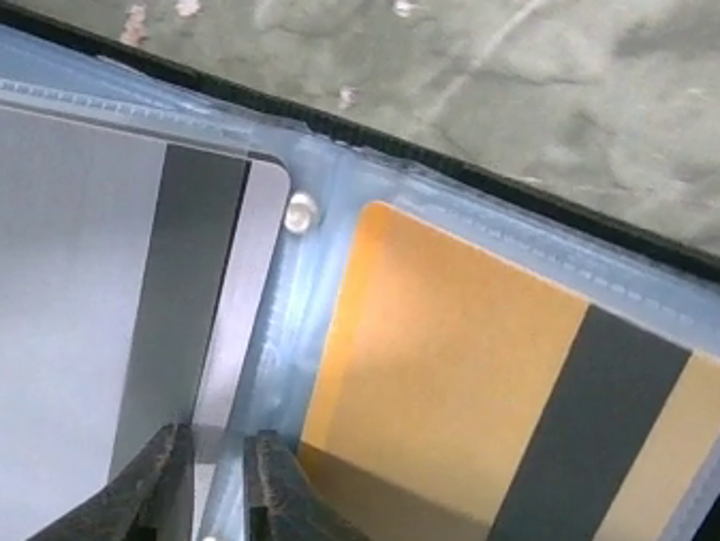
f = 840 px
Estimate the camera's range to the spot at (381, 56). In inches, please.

4.9 in

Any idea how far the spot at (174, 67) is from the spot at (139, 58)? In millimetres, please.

7 mm

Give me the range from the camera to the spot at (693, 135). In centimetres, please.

11.1 cm

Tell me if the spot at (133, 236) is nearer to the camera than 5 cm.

No

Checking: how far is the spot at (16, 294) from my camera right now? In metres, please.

0.131 m

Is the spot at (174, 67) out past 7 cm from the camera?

Yes

